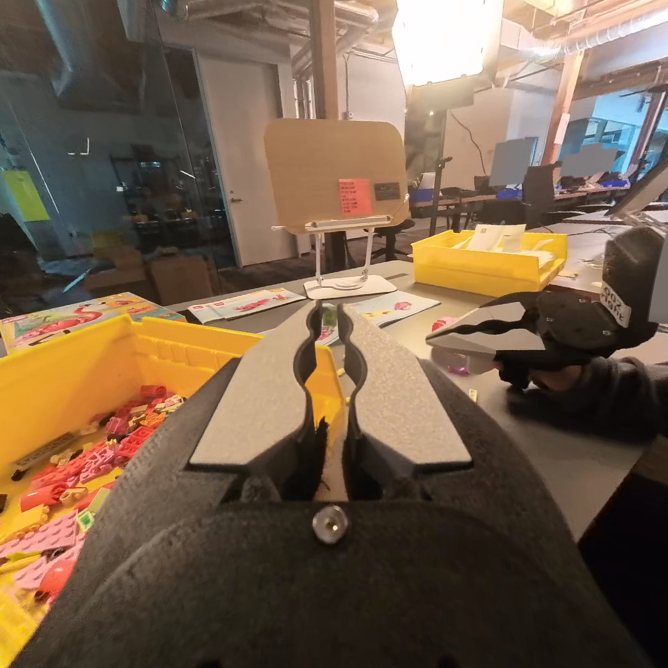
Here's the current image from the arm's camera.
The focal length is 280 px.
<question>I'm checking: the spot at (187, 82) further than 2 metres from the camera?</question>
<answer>Yes.</answer>
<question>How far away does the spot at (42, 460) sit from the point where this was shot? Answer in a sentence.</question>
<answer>I'd estimate 0.27 metres.</answer>
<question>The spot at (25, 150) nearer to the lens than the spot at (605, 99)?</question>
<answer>Yes.</answer>
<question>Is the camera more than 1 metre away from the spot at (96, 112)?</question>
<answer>Yes.</answer>
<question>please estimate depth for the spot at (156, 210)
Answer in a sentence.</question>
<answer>Its depth is about 3.86 metres.</answer>
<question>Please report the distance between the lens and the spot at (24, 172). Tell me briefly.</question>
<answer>About 3.33 metres from the camera.</answer>
